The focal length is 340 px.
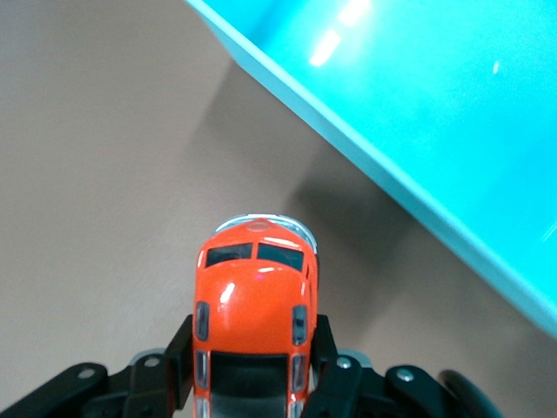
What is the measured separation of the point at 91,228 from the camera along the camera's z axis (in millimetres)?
250

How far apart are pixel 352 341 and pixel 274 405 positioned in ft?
0.456

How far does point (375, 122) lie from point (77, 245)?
235 millimetres

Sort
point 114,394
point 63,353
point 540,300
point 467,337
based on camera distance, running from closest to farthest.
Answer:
1. point 114,394
2. point 540,300
3. point 467,337
4. point 63,353

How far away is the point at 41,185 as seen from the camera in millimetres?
251

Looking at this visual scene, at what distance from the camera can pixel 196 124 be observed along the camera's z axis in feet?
0.787

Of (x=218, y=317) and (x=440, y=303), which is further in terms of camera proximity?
(x=440, y=303)

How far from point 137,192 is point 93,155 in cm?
4.3

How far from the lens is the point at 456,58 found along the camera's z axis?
0.223 meters

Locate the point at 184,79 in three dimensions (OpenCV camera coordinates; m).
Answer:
(-0.068, -0.093, 0.239)

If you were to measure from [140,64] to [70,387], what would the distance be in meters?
0.214

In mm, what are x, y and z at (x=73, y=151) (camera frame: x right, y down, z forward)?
(-153, -44, 248)

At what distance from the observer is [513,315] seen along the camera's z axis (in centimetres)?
23.1

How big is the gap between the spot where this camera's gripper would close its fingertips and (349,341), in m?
0.103

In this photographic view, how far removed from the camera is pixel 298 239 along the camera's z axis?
0.135 meters

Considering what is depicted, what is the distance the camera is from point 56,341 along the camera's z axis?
257mm

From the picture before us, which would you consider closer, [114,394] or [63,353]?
[114,394]

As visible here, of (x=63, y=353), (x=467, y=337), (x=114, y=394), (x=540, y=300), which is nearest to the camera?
(x=114, y=394)

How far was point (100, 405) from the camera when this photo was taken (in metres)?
0.102

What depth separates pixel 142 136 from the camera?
0.243 meters

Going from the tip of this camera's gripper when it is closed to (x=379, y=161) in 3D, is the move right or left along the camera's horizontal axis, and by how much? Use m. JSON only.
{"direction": "right", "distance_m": 0.052}

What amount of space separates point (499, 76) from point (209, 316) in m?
0.236

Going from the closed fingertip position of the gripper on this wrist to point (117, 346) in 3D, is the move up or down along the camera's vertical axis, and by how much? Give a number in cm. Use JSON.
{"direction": "down", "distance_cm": 4.3}

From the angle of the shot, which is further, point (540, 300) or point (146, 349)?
point (146, 349)

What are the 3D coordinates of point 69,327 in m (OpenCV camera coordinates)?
(-0.162, 0.090, 0.256)

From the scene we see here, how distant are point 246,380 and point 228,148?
0.163 metres

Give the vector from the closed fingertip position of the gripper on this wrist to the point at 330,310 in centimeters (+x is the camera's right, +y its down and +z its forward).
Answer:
(4.6, 1.2, 7.6)
